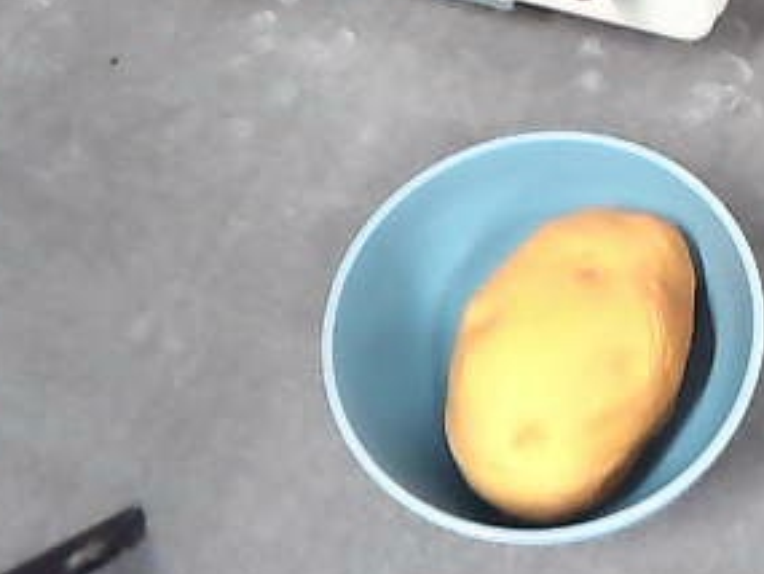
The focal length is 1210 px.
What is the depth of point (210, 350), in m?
0.402
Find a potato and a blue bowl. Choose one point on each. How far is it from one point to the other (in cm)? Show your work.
Potato: pixel (569, 358), depth: about 31.9 cm
Blue bowl: pixel (363, 368), depth: about 34.3 cm
Gap in the image plane: about 5.8 cm
Depth gap = 34.3 - 31.9 = 2.4 cm
Distance = sqrt(gap in the image plane^2 + depth gap^2) = sqrt(5.8^2 + 2.4^2) = 6.3 cm
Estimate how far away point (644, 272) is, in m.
0.333
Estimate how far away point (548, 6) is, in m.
0.407
